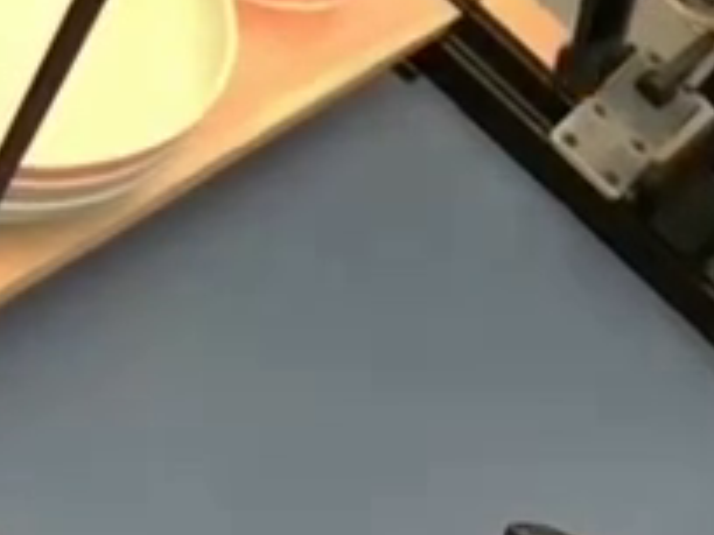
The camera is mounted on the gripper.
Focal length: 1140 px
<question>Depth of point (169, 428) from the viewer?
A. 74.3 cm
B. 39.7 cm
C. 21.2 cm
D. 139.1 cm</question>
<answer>B</answer>
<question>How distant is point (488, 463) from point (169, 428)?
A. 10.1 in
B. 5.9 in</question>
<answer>B</answer>
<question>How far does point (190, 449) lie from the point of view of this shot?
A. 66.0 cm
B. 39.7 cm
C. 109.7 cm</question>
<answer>B</answer>
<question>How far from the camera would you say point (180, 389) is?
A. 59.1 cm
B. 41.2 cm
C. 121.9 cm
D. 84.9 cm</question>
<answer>B</answer>
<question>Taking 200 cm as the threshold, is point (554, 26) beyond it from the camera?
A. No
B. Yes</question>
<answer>A</answer>
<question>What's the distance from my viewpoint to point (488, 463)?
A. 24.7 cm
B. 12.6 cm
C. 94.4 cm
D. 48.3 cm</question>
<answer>D</answer>
